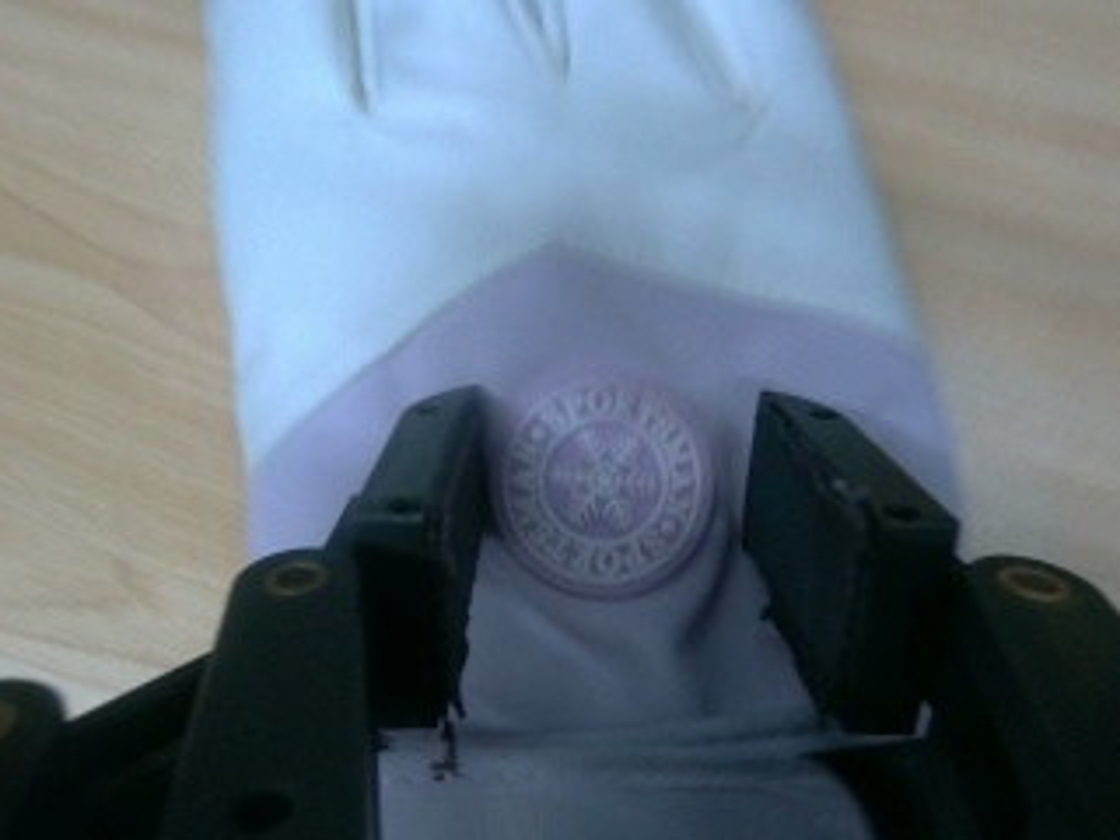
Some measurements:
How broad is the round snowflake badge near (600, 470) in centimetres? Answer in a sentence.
I'd estimate 3 cm.

